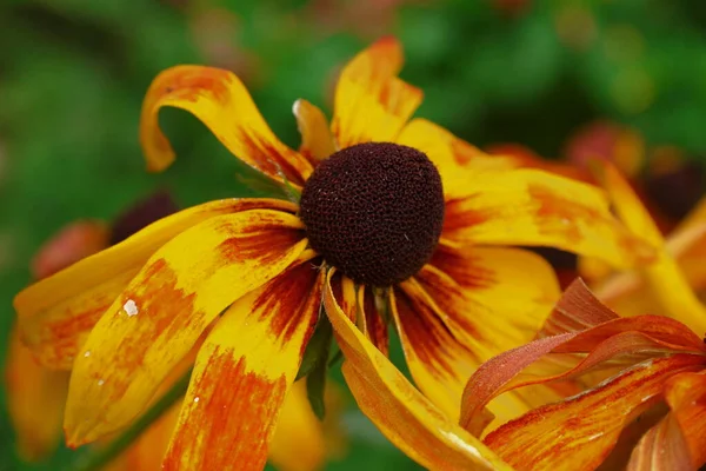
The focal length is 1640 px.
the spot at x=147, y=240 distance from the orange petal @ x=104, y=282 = 0.8 centimetres.
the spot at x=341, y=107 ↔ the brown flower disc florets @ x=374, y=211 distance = 2.9 centimetres.
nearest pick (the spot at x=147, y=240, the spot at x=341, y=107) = The spot at x=147, y=240.
